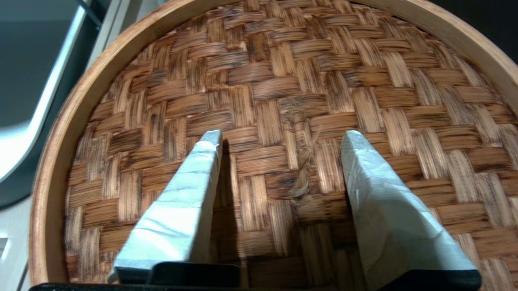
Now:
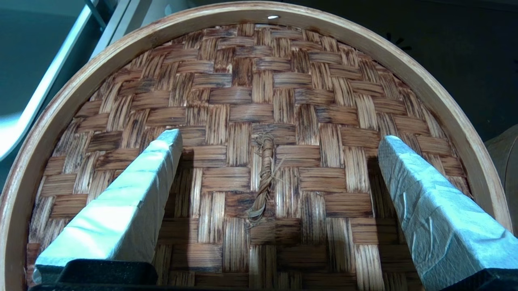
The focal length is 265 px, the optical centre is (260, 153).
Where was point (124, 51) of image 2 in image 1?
[128, 45]
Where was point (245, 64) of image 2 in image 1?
[259, 39]
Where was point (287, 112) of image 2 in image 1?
[314, 82]
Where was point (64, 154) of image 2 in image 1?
[85, 161]
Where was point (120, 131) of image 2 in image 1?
[140, 129]
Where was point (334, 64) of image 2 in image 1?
[352, 25]
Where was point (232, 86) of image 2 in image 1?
[250, 64]
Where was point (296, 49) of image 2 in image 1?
[309, 16]
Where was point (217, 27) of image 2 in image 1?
[220, 8]
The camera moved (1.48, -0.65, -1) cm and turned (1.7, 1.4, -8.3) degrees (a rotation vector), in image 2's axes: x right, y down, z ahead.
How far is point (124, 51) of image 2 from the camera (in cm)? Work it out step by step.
Match in image 1: (128, 45)
Lens distortion: small
With the camera's turn undone = (128, 45) rotated by (-1.7, -1.4, 8.3) degrees = (138, 35)
Disparity in y = 35 - 51 = -16 px
Pixels from centre = 35 - 153 = -118 px
Depth = (focal length * move down - pixels from centre * move ahead) / disparity = (265 * (-0.65) - (-118) * (-1)) / (-16) = (-172.25 - 118) / (-16) = -290.25 / (-16) = 18.1 cm
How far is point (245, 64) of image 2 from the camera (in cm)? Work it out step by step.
Match in image 1: (259, 39)
Lens distortion: small
With the camera's turn undone = (259, 39) rotated by (-1.7, -1.4, 8.3) degrees = (268, 49)
Disparity in x = 268 - 245 = 23 px
Pixels from centre = 268 - 260 = 8 px
Depth = (focal length * move right - pixels from centre * move ahead) / disparity = (265 * 1.48 - 8 * (-1)) / 23 = (392.2 - (-8)) / 23 = 400.2 / 23 = 17.4 cm
